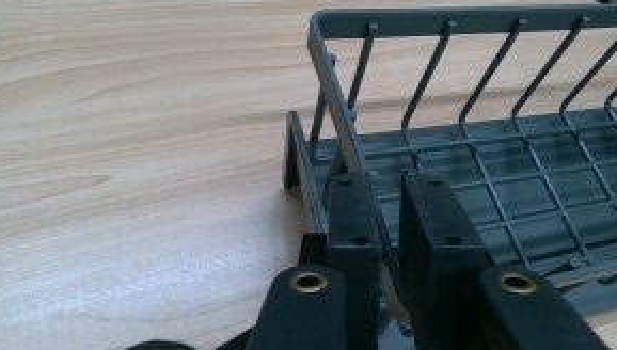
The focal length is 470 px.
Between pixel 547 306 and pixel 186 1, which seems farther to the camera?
pixel 186 1

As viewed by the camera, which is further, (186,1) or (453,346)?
(186,1)

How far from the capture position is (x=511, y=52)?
0.971 feet

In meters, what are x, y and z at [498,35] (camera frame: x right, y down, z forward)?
(0.127, -0.093, 0.303)

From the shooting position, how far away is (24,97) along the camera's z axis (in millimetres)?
231

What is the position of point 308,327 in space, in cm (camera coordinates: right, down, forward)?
(0.0, 2.1, 6.2)

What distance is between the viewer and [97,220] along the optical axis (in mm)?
204

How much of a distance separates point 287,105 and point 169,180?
0.239ft

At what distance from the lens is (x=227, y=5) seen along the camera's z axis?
283 millimetres

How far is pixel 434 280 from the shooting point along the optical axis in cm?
7.6

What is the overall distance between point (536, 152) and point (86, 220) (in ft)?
0.688

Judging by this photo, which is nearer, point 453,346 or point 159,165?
point 453,346

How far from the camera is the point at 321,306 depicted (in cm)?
6.6

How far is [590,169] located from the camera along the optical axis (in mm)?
218

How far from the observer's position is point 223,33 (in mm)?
271

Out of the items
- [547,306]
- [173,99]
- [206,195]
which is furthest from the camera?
[173,99]

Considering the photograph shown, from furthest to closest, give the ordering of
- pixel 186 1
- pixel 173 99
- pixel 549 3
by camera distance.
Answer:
1. pixel 549 3
2. pixel 186 1
3. pixel 173 99

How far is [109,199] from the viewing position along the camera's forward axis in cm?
21.0

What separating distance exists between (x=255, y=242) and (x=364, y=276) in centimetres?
13.5

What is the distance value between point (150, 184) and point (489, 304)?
0.590 ft

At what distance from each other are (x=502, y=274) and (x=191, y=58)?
0.223 m

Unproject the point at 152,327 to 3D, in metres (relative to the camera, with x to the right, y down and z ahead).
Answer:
(-0.061, 0.060, 0.184)

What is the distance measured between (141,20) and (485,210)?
8.29 inches
